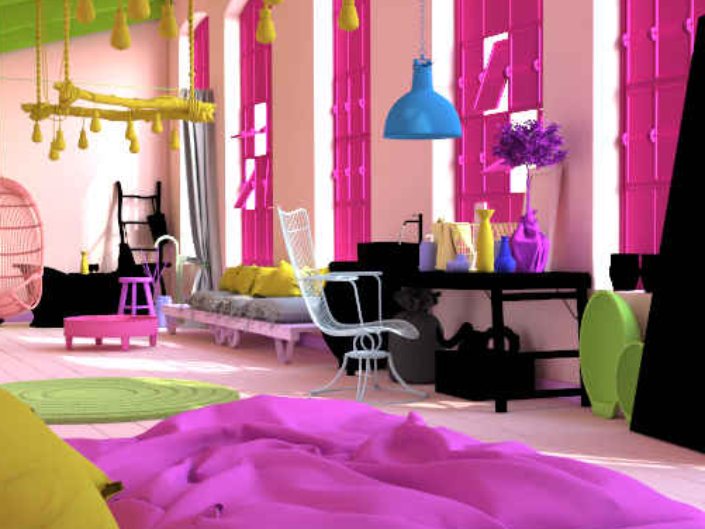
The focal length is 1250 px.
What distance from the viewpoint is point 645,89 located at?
7.48 meters

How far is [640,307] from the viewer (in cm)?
721

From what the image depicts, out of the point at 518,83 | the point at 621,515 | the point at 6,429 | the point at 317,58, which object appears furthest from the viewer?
the point at 317,58

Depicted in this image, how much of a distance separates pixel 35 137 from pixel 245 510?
9.30 meters

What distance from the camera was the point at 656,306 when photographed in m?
6.64

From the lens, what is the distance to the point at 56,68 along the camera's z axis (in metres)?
15.4

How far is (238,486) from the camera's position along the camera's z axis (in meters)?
3.29

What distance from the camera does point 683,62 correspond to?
283 inches

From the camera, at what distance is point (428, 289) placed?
8849mm

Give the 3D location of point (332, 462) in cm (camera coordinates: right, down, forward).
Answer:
(-5, 54, 343)

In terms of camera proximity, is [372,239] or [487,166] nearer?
[487,166]

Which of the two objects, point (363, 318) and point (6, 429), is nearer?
point (6, 429)

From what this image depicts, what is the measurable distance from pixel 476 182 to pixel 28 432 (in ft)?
23.3

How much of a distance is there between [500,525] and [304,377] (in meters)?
6.16

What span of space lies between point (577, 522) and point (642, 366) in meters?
3.60

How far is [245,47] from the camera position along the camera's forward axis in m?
13.9

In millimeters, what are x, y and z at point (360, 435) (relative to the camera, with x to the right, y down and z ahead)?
(26, 541, 3945)

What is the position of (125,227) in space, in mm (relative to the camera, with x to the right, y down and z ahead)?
(-2884, -474, 15779)

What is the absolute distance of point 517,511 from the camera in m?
3.12

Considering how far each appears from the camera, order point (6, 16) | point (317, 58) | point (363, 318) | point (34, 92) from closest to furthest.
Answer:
point (363, 318) → point (317, 58) → point (6, 16) → point (34, 92)

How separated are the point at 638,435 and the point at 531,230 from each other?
1.61 metres

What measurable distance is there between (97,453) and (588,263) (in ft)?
14.7

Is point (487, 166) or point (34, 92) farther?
point (34, 92)
